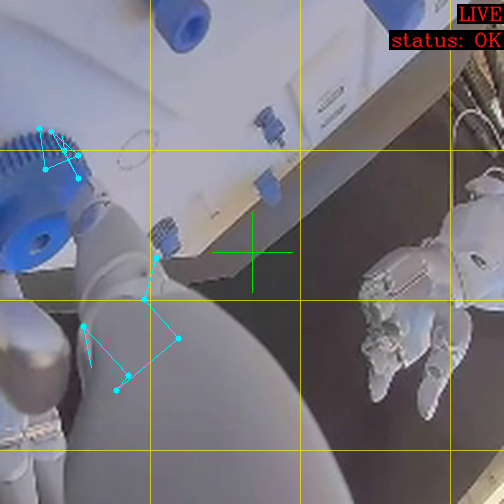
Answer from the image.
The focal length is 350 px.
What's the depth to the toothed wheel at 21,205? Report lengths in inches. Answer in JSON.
{"result_in": 3.9}
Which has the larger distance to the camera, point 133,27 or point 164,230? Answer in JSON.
{"result": "point 164,230"}
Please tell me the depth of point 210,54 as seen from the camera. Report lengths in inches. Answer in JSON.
{"result_in": 4.9}
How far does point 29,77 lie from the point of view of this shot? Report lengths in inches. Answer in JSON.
{"result_in": 3.4}
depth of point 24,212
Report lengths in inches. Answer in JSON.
{"result_in": 3.9}
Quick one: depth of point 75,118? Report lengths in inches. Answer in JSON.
{"result_in": 4.5}
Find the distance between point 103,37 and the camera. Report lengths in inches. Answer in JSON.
{"result_in": 3.3}
